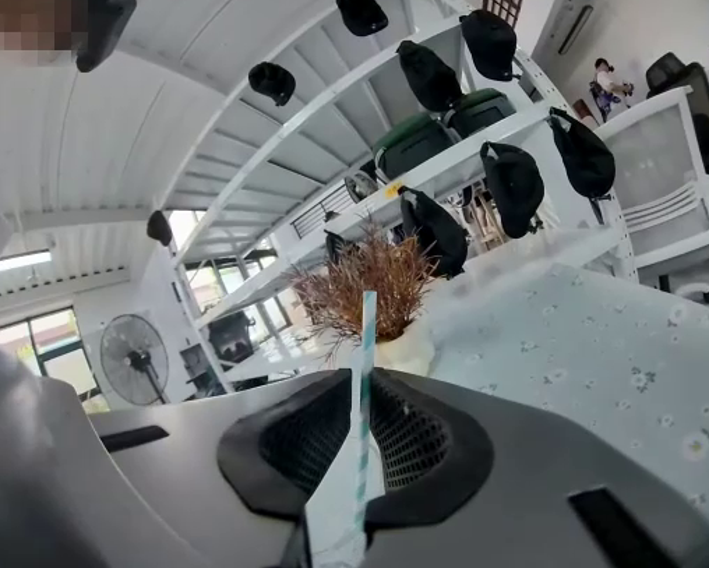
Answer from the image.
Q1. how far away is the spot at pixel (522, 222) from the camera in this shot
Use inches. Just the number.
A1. 17.1

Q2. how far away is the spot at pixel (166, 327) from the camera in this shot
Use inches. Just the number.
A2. 122.7

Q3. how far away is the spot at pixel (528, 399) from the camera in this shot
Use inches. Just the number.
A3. 6.4

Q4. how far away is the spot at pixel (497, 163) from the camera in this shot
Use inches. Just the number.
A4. 15.3

